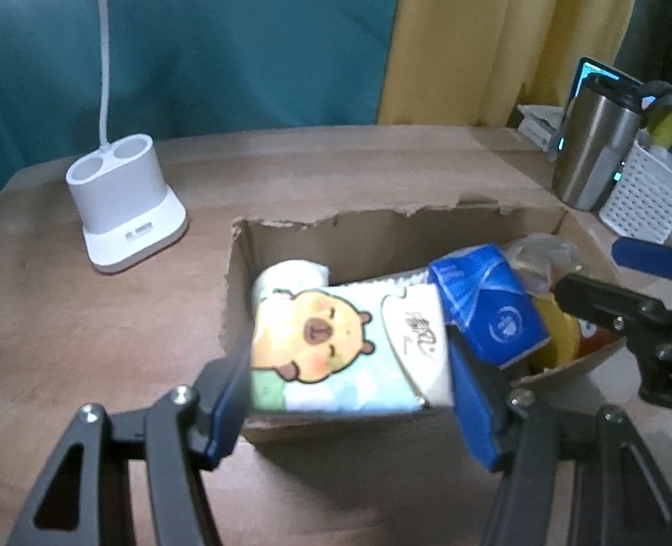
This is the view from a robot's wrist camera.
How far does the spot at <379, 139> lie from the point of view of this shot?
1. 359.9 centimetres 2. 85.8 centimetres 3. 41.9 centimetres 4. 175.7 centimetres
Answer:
3
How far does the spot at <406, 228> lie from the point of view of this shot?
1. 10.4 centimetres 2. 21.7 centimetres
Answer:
2
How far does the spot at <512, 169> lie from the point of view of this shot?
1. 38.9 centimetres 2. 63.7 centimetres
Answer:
1
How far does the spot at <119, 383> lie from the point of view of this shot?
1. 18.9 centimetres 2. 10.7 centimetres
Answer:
1
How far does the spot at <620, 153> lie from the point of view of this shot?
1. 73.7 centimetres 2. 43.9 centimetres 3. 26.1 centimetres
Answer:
3
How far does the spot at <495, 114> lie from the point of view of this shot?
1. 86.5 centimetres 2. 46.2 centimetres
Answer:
2
